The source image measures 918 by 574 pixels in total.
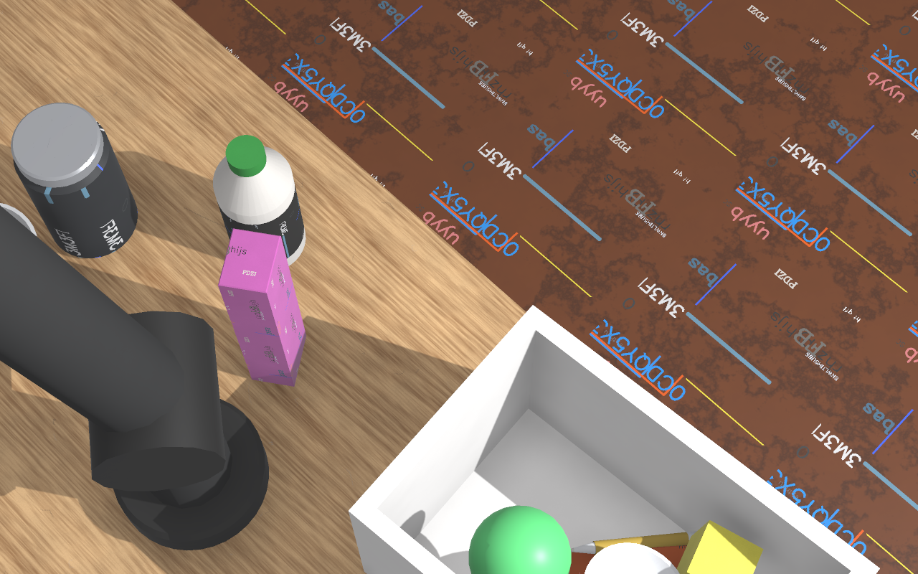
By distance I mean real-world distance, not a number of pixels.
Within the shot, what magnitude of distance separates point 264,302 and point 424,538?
0.24m

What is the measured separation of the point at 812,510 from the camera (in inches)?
79.63

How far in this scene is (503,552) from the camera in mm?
1097

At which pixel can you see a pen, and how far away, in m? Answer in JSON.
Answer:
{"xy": [642, 541], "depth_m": 1.166}

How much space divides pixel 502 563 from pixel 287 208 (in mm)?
350

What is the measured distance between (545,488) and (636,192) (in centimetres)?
100.5

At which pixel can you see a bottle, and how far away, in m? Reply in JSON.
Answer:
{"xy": [259, 194], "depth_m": 1.240}

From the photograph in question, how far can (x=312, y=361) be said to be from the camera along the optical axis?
4.310 ft

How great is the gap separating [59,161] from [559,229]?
1.06 metres

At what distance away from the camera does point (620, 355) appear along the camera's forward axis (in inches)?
83.11

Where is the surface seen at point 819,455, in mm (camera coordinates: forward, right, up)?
(2052, 465, -218)

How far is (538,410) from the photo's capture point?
1.28 meters

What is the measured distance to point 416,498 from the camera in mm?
1165

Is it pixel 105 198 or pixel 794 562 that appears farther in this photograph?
pixel 105 198

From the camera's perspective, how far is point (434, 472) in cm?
116.2

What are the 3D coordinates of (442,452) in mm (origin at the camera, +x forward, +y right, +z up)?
(1141, -12, -119)

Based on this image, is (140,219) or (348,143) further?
(348,143)

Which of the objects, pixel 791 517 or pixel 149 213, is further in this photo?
pixel 149 213

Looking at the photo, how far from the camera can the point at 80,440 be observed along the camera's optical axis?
4.225 ft
